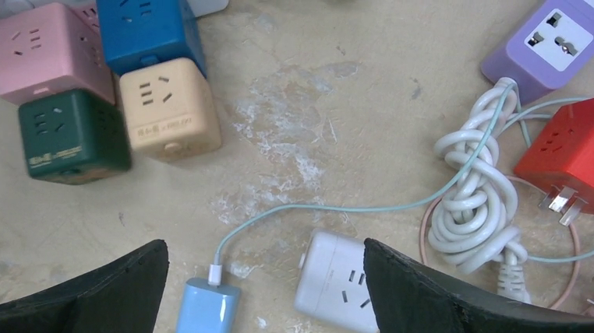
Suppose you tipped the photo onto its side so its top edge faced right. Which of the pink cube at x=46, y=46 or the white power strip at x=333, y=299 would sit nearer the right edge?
the pink cube

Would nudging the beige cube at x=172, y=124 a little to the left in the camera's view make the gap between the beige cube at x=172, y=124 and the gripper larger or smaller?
larger

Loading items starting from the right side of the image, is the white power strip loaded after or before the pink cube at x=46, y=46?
before

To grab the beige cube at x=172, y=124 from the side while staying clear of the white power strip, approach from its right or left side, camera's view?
left

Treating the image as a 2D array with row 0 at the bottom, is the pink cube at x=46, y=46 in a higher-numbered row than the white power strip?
yes

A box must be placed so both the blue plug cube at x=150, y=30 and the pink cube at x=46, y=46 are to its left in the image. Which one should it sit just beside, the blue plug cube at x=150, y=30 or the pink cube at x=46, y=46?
the blue plug cube

